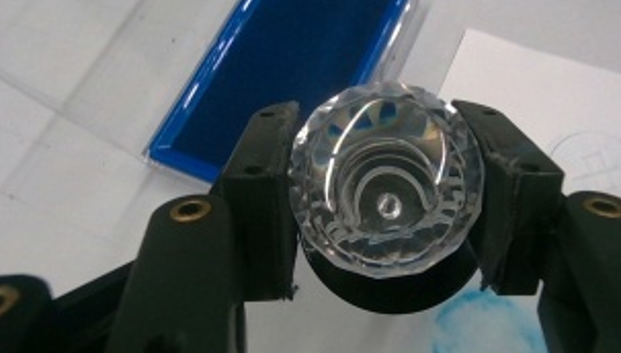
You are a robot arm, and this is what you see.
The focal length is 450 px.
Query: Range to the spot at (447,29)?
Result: Roughly 22.1 centimetres.
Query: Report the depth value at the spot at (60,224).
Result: That's 22.6 centimetres.
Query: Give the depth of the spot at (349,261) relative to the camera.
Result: The depth is 8.9 centimetres.
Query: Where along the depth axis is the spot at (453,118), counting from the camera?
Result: Around 9.4 centimetres.
